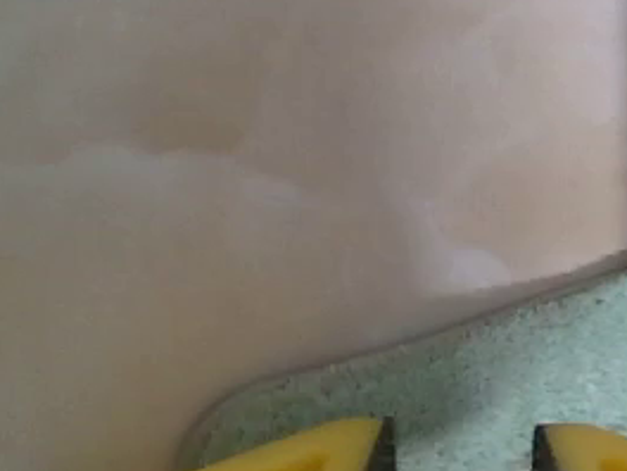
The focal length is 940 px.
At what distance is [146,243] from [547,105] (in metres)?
0.044

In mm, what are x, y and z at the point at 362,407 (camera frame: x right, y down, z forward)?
(5, 18, 100)

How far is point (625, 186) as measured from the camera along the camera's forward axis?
0.347 ft

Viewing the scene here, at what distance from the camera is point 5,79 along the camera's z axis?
78 millimetres

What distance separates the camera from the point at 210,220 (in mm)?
88

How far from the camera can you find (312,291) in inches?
3.71

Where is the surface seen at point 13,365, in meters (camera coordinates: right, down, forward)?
(-0.025, 0.011, 0.086)

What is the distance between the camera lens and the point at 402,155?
93mm

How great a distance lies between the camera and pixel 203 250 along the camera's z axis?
0.089 meters

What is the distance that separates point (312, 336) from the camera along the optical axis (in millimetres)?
96

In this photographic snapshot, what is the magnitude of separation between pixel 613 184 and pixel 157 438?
5.6 cm

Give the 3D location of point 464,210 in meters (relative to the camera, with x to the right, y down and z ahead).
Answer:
(0.016, -0.003, 0.098)

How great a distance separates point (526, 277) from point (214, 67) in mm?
43

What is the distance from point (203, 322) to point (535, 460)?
0.110 ft

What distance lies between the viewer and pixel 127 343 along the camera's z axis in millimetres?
89

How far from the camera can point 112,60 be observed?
3.17 inches
